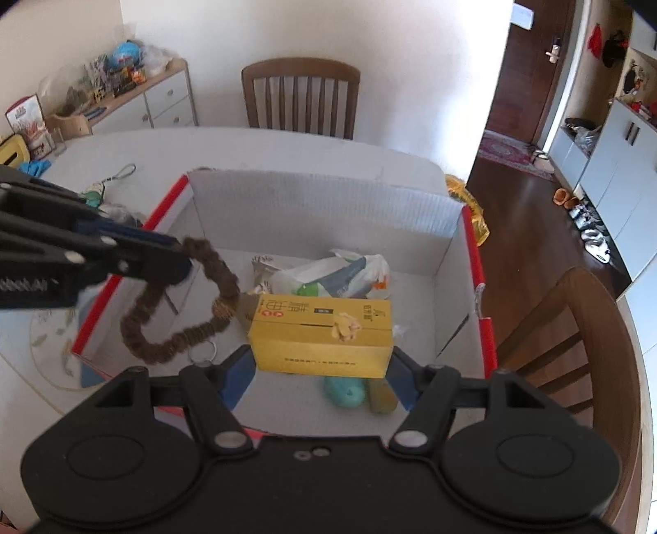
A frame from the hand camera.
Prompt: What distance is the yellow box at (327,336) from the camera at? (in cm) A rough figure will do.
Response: ~13 centimeters

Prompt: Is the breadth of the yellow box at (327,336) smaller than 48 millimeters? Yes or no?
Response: Yes

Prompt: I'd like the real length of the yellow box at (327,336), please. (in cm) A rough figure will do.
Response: ~6 centimeters

